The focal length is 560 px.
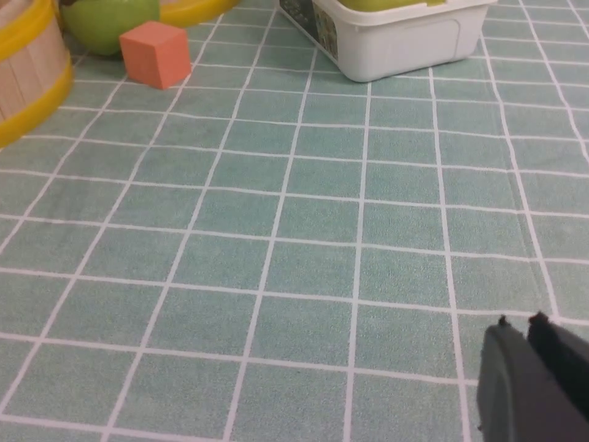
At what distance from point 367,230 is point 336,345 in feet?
0.269

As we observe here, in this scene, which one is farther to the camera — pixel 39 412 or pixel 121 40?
pixel 121 40

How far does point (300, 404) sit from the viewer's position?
0.770 feet

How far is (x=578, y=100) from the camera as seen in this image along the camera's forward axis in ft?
1.384

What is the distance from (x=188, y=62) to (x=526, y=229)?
0.286 meters

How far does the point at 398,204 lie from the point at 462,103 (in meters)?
0.133

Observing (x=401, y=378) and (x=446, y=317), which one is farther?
(x=446, y=317)

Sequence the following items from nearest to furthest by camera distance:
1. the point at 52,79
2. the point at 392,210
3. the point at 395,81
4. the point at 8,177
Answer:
the point at 392,210 < the point at 8,177 < the point at 52,79 < the point at 395,81

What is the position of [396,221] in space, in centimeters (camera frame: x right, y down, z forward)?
(5.9, 0.0, 32.1)

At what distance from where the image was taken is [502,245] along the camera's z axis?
12.02 inches

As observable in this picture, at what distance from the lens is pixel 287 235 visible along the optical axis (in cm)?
31.3

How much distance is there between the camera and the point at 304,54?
482mm

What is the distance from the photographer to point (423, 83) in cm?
44.3

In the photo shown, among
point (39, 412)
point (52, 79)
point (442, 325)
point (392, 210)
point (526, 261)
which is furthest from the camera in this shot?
point (52, 79)

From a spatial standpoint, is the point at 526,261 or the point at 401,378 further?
the point at 526,261

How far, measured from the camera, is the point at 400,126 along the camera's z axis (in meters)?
0.396

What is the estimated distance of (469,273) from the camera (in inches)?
11.42

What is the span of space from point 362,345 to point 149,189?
16.8 cm

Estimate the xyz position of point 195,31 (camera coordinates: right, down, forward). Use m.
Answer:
(-0.091, -0.175, 0.518)

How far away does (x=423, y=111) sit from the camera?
0.412 metres

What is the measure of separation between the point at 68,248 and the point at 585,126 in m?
0.351

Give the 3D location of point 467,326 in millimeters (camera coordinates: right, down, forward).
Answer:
(83, 50, 265)

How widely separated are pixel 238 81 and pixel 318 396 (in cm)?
28.6
